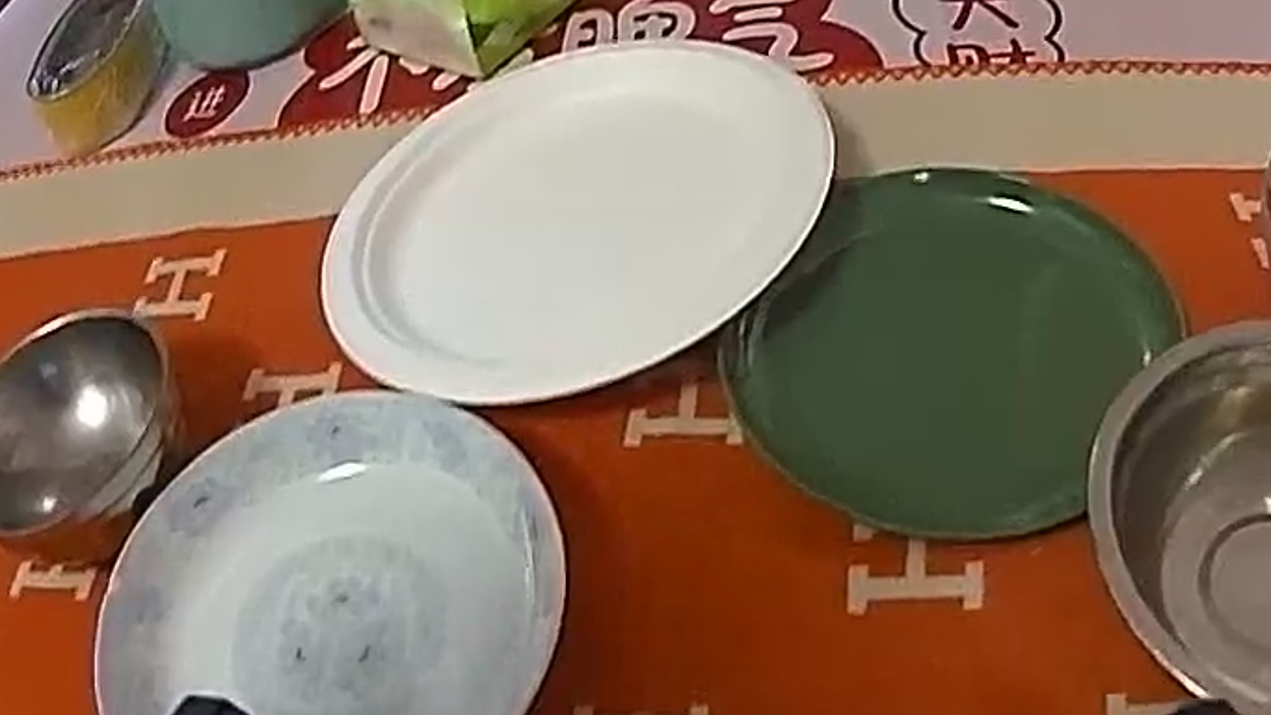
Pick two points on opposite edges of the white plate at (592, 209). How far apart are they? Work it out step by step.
Real size ~ 22.5 cm
Edge pixels: (327, 312), (830, 129)
Size in pixels = sqrt((830 - 327)**2 + (312 - 129)**2) = 535 px
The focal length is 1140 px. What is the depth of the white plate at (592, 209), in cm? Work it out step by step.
Depth = focal length * real size / size in pixels = 1140 * 22.5 / 535 = 47.9 cm
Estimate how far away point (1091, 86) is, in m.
0.520
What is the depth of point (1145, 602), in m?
0.304
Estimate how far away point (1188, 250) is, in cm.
44.8
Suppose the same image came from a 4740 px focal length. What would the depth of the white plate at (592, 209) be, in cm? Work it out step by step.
Depth = focal length * real size / size in pixels = 4740 * 22.5 / 535 = 199.3 cm
